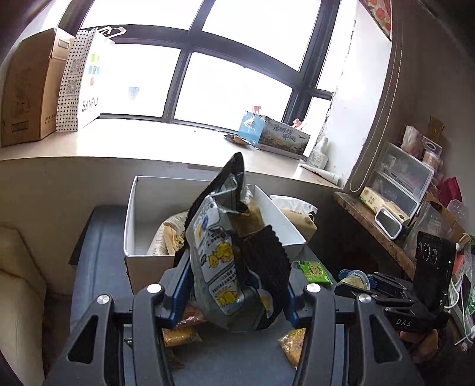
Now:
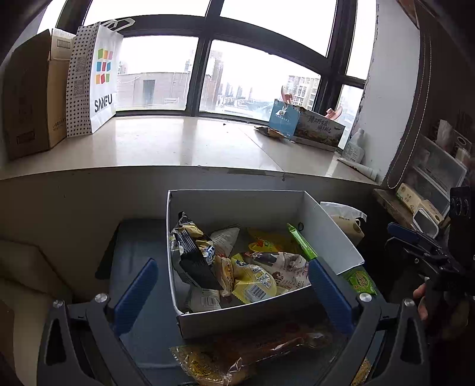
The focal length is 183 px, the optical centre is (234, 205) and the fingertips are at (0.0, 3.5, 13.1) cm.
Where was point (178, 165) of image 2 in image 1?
[146, 159]
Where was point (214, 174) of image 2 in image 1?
[176, 168]
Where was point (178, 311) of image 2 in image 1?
[126, 253]
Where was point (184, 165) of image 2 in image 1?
[151, 159]
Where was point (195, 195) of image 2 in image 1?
[157, 182]
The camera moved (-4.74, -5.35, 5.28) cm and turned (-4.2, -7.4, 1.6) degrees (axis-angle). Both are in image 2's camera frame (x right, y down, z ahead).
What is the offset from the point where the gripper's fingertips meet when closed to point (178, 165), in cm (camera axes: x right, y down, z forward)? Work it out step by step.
In image 1: (146, 159)
Lens distortion: too large to triangulate
Depth by eye ≈ 34.1 cm
Right of the camera ≈ -10.9 cm
Down from the camera ≈ -7.9 cm
From the fingertips = (right, down, depth) - fingertips = (-10.9, -7.9, 34.1) - (0.0, 3.5, 13.1) = (-10.9, -11.4, 21.0) cm
Would the fingertips close on that exact spot? no
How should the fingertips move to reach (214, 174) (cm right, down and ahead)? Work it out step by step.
In image 1: (176, 168)
Lens distortion: too large to triangulate
Depth by eye ≈ 37.4 cm
Right of the camera ≈ -4.1 cm
Down from the camera ≈ -6.5 cm
From the fingertips = (right, down, depth) - fingertips = (-4.1, -6.5, 37.4) - (0.0, 3.5, 13.1) = (-4.1, -10.0, 24.3) cm
Would the fingertips close on that exact spot? no
